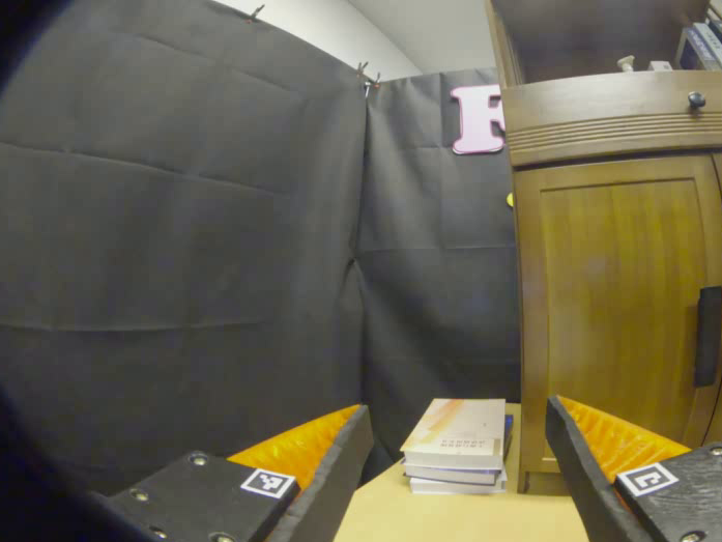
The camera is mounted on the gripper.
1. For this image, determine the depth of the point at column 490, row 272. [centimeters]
The point at column 490, row 272 lies at roughly 109.2 cm from the camera.
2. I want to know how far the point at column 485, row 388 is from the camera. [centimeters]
The camera is separated from the point at column 485, row 388 by 110.2 cm.
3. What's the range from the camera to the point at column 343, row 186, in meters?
In camera coordinates, the point at column 343, row 186 has a depth of 1.241 m.
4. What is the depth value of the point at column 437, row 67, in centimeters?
The distance between the lens and the point at column 437, row 67 is 235.5 cm.
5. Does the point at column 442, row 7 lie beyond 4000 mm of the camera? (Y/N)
N
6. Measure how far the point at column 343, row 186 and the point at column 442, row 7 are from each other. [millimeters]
distance from the point at column 343, row 186 to the point at column 442, row 7 is roughly 1904 mm
